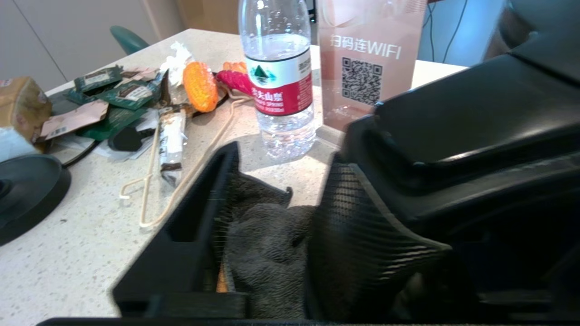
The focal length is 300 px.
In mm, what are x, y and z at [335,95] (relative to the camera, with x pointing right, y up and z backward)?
(52, 84, -346)

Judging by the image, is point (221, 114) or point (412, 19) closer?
point (412, 19)

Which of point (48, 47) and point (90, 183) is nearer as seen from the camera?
point (90, 183)

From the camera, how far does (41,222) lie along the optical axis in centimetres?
30.9

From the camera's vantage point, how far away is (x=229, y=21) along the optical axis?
208.5 centimetres

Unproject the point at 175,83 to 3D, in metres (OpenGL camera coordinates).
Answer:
(-0.178, 0.128, -0.453)

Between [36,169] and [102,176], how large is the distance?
0.077 meters

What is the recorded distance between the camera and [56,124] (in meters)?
0.422

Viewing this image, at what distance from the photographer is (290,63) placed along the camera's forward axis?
0.277m

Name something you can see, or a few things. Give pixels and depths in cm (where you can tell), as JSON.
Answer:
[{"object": "kettle", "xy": [476, 136]}, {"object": "WiFi sign", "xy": [367, 64], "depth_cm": 29.7}, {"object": "grey cloth", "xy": [263, 244], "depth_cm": 22.0}]

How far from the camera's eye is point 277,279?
20.4 centimetres

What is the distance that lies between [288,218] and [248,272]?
0.182ft

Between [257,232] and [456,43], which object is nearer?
[257,232]

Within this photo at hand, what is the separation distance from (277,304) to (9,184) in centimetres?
34.2

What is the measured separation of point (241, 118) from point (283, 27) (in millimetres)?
183

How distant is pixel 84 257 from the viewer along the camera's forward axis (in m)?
0.271

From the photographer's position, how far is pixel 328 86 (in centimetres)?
34.5

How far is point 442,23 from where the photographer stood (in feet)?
3.911
